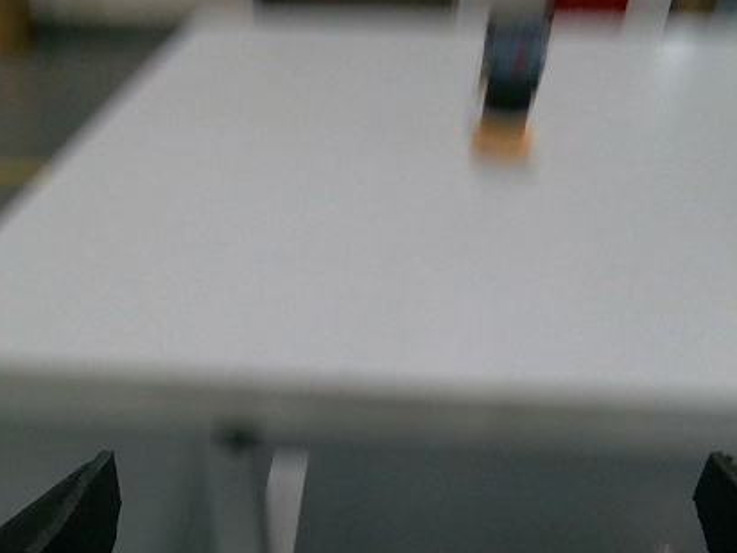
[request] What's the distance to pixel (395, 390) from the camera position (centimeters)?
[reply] Somewhere near 27.4 cm.
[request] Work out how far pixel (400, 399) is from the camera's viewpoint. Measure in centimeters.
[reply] Somewhere near 27.5 cm.
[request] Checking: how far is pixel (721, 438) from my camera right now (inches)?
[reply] Pixel (721, 438) sits about 11.0 in away.
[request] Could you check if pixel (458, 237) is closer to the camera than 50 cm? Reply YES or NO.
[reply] YES.
